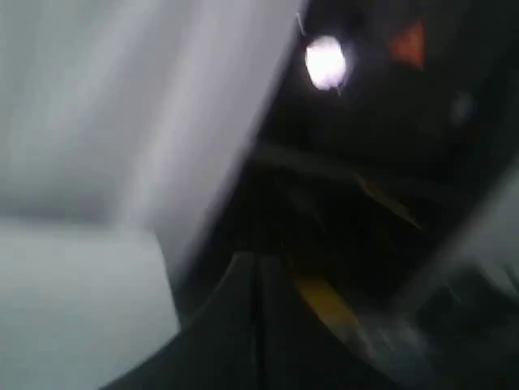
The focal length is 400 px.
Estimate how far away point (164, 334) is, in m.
0.565
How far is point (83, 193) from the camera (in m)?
0.841
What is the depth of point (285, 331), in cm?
7.7
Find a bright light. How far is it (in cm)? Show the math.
Location: (326, 61)
Opposite edges: (319, 37), (332, 88)
Size in pixels = sqrt((332 - 319)^2 + (88 - 37)^2) = 53 px
Actual size: about 16.9 cm
Depth = focal length * actual size / size in pixels = 400 * 16.9 / 53 = 127.5 cm
